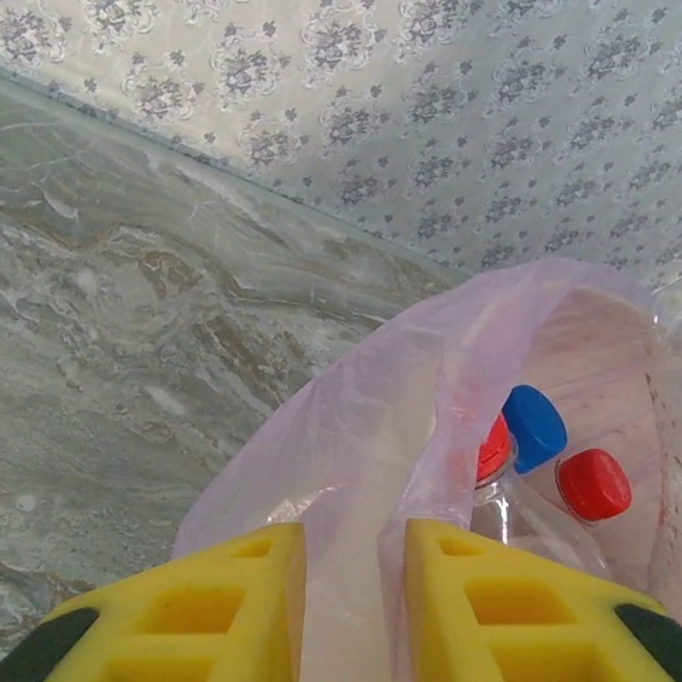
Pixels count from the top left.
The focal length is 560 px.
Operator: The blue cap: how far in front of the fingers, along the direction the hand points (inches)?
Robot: 4.2 inches
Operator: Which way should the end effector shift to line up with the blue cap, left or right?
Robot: Right
